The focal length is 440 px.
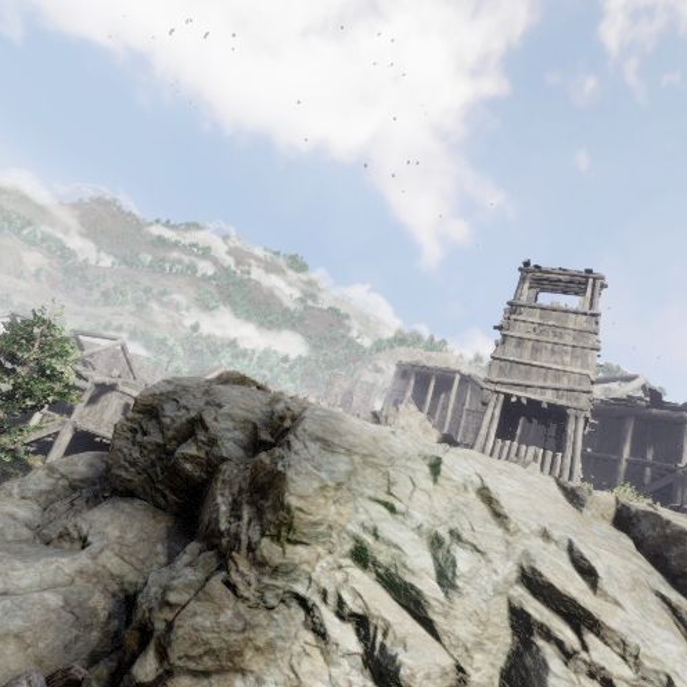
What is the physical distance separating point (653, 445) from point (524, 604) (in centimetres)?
1723

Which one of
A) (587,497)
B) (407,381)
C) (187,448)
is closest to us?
(587,497)

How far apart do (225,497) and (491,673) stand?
588cm

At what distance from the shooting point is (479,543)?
764 cm

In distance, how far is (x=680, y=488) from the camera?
54.3 feet

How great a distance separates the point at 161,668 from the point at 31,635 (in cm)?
309

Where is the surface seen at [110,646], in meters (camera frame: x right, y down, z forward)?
(-4.31, 5.67, 8.77)

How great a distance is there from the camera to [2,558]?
31.2 ft

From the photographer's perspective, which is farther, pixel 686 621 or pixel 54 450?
pixel 54 450

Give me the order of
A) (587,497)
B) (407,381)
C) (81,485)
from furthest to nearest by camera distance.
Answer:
(407,381) > (81,485) > (587,497)

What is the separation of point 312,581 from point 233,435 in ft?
17.4

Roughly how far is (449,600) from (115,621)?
21.8 ft

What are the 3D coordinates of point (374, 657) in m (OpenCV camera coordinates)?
(0.51, 4.87, 6.95)

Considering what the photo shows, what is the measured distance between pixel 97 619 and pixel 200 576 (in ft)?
9.24

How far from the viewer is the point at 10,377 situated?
61.1ft

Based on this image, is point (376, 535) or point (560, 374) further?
point (560, 374)

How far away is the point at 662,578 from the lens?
26.6 ft

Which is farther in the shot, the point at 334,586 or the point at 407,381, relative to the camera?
the point at 407,381

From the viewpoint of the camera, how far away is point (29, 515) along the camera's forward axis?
13.0 meters

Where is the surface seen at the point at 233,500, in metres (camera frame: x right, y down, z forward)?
(-2.24, 3.28, 9.47)

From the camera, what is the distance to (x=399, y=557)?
759 cm

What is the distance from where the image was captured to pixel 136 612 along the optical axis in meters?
7.76

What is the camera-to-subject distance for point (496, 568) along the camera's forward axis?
743 cm
